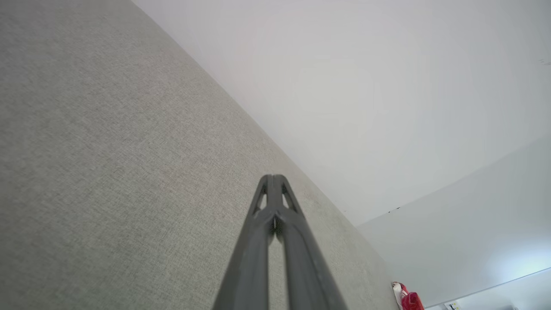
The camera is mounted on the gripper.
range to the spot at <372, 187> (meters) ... 0.774
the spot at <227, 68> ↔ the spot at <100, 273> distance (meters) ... 0.532
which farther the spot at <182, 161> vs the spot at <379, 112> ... spot at <379, 112>
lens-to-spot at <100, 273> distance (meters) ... 0.136
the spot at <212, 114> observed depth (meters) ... 0.329
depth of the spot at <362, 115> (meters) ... 0.627
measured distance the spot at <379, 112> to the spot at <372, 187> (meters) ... 0.302
